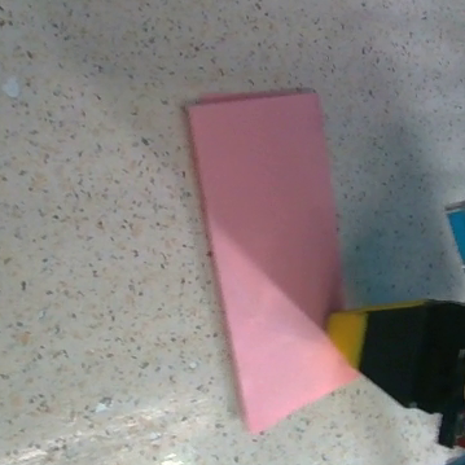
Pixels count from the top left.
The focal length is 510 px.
the pink paper sheet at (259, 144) distance (gripper tips): 23.5 cm.
